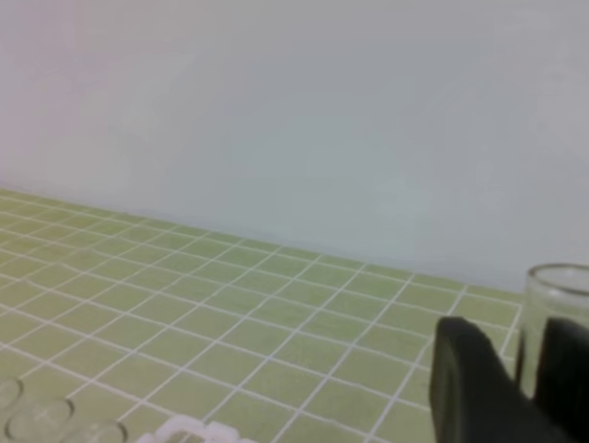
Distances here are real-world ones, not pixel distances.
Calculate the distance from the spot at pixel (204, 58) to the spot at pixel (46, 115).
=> Straight line: 28.4 cm.
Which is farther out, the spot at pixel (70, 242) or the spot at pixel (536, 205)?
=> Probably the spot at pixel (70, 242).
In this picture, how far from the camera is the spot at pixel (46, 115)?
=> Somewhere near 76.2 cm.
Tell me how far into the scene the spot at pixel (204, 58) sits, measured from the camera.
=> 59.9 cm, roughly.
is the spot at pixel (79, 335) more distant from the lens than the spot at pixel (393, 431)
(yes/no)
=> Yes
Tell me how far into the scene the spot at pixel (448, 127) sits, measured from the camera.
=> Roughly 49.6 cm.
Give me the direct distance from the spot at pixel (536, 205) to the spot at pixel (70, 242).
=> Straight line: 47.7 cm.
